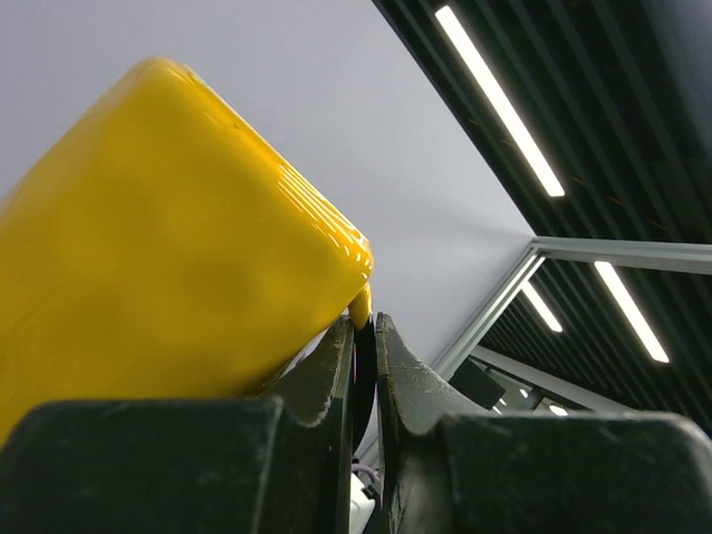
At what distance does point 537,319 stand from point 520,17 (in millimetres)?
2573

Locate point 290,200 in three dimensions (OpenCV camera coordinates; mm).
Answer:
(-16, -15, 98)

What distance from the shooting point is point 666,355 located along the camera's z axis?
2.87 m

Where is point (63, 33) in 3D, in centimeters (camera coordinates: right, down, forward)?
(-35.0, -27.5, 50.6)

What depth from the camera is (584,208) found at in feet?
8.78

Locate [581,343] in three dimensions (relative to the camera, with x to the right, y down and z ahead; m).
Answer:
(1.829, 0.628, 3.597)

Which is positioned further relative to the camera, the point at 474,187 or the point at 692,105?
the point at 692,105

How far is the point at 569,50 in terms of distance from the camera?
2.18m

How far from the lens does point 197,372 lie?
0.340ft

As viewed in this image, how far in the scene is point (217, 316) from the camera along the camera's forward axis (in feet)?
0.33

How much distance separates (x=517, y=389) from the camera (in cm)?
419.2

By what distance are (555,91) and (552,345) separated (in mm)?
2353

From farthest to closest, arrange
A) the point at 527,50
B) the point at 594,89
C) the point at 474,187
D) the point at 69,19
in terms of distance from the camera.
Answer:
the point at 527,50 > the point at 594,89 > the point at 474,187 > the point at 69,19

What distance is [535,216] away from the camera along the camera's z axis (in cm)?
312.2

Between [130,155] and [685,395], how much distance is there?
3.86m

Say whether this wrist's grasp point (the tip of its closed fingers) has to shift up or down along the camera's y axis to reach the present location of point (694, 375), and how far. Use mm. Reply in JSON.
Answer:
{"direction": "down", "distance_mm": 692}

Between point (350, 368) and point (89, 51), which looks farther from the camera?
point (89, 51)

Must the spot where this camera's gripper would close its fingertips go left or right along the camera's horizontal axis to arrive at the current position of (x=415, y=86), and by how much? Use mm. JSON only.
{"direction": "right", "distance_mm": 88}

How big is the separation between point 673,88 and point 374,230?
1.85m

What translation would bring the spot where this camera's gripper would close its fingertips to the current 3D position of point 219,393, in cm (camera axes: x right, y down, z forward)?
(-3.6, 1.2, -4.1)

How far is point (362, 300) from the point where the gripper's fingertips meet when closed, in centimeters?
2.7

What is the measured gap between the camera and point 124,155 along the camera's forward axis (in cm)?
9.2

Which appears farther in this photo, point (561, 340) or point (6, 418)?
point (561, 340)

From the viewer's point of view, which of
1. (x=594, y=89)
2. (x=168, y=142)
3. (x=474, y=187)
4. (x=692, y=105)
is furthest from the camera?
(x=594, y=89)

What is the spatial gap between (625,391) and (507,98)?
8.426 ft

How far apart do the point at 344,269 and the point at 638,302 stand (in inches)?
128.01

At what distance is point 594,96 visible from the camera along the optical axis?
7.184ft
